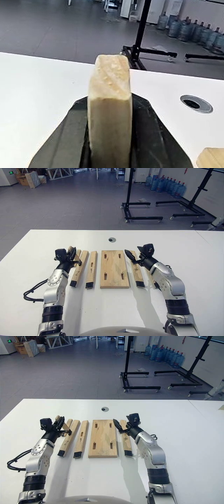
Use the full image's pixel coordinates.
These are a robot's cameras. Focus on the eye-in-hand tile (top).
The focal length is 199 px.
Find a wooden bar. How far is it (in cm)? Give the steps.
Location: (110, 101)
Edges: (89, 140), (130, 140)
Apparent span = 130 - 89 = 41 px
Real span ≈ 1.3 cm
Depth = focal length × real span / apparent span = 199 × 1.3 / 41 = 6.3 cm
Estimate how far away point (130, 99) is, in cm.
6.2
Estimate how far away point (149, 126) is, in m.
0.067
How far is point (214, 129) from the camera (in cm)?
30.9
